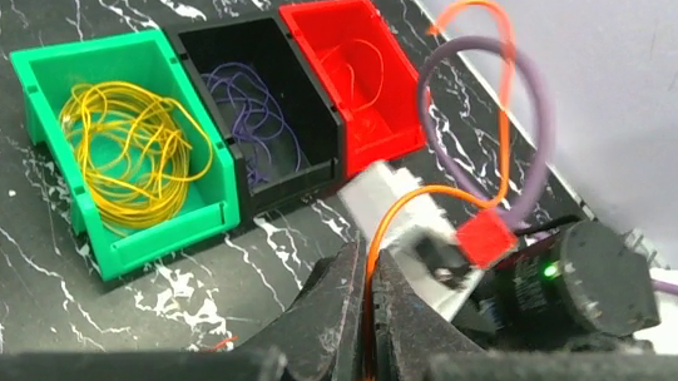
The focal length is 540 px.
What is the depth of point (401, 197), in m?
0.208
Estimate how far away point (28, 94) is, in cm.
40.1
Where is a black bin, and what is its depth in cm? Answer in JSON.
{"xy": [286, 162], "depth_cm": 56.3}
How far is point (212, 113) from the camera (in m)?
0.461
